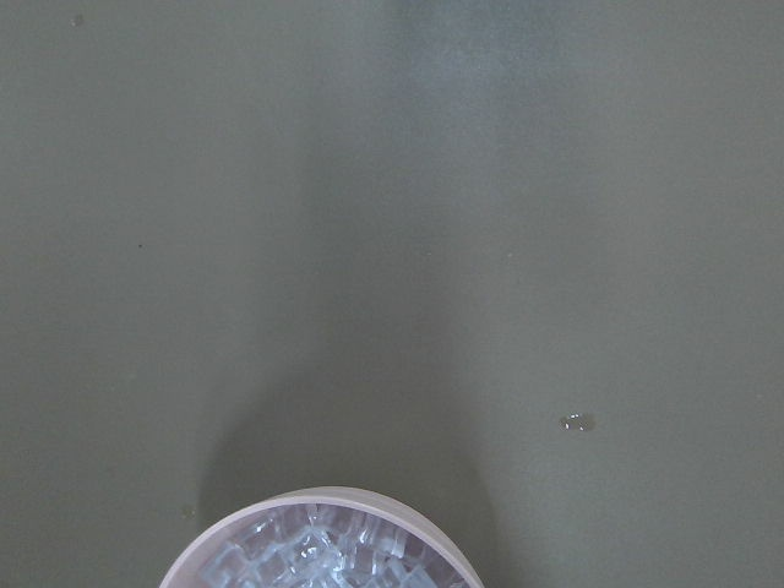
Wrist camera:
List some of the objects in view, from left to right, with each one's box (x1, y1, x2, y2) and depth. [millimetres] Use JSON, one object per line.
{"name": "pink round container", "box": [160, 486, 484, 588], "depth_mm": 308}
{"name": "clear ice cube", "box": [235, 517, 277, 560], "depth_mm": 333}
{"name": "clear ice cube", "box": [276, 505, 310, 544], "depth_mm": 330}
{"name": "clear ice cube", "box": [306, 503, 339, 530], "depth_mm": 328}
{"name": "clear ice cube", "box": [360, 517, 408, 559], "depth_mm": 319}

